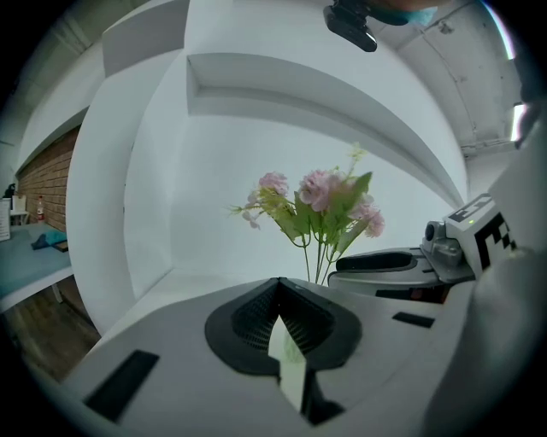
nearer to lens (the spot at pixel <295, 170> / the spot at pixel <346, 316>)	The spot at pixel <346, 316>
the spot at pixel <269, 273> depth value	17.5 inches
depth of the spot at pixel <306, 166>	17.2 inches
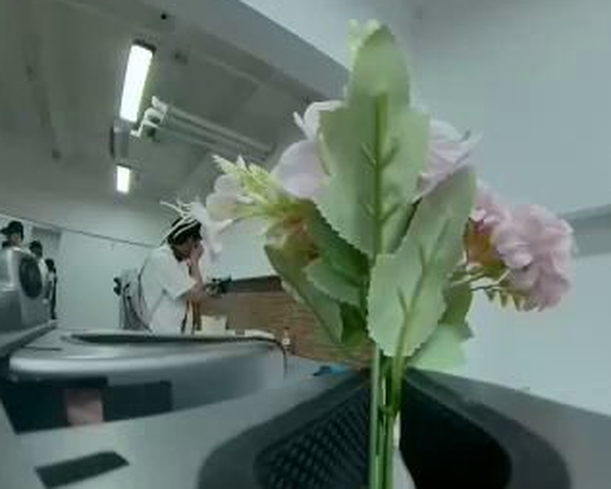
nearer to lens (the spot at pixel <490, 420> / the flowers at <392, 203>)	The spot at pixel <490, 420>
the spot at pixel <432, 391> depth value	3.1 inches
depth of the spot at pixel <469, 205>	3.6 inches
